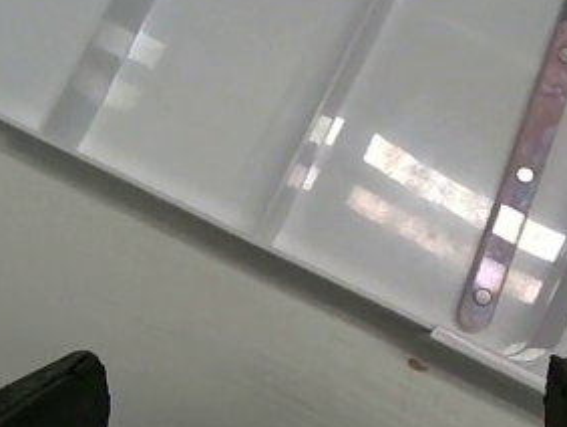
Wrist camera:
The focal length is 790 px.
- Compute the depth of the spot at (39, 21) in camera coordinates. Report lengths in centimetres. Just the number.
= 30.8
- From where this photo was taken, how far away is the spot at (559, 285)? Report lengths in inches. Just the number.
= 10.9
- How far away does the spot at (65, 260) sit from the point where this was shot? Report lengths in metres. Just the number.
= 0.298
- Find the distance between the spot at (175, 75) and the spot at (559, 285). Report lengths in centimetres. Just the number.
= 16.0
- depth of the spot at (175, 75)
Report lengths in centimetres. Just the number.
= 30.1
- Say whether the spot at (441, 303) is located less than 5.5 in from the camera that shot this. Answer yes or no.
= No.
